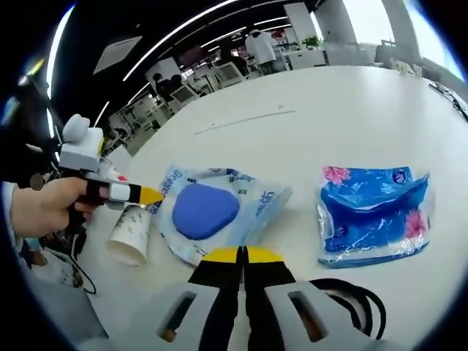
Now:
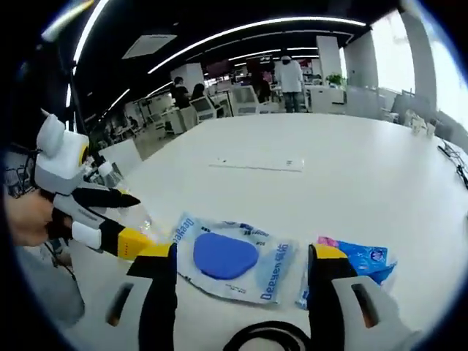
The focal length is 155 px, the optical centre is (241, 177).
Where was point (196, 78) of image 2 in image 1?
[172, 71]
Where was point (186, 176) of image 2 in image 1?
[176, 150]
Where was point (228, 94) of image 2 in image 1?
[207, 79]
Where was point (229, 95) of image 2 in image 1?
[208, 79]
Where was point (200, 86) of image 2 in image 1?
[177, 76]
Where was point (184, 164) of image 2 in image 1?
[173, 141]
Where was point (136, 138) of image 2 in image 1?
[127, 146]
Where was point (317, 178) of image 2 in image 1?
[312, 113]
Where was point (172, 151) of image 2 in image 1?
[161, 136]
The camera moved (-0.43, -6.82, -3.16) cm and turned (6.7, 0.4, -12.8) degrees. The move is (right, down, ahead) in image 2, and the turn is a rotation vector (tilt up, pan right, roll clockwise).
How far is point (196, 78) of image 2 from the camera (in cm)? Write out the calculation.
Same point in image 1: (172, 71)
Lens distortion: too large to triangulate
Depth by eye ≈ 450.0 cm
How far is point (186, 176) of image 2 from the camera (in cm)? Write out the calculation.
Same point in image 1: (176, 150)
Lens distortion: too large to triangulate
Depth by eye ≈ 45.7 cm
